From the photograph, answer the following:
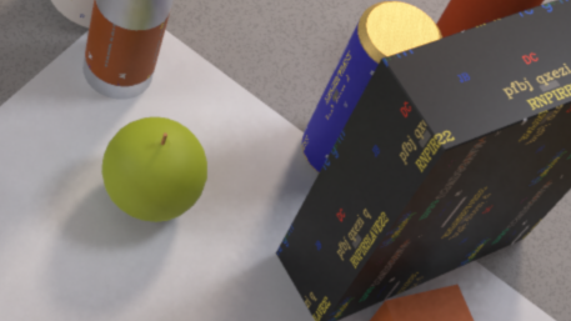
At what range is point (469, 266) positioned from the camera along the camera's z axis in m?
0.772

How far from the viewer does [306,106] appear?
809 millimetres

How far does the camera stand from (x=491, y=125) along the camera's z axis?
56.0cm

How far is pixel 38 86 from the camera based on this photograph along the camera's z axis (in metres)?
0.760

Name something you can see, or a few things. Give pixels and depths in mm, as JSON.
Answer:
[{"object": "bottle", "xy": [130, 15], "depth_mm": 697}, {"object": "box", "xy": [474, 144], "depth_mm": 559}]

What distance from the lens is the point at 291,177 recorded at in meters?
0.773

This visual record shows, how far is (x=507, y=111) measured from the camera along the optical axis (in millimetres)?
568

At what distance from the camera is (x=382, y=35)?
0.679 metres

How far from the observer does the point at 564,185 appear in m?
0.721
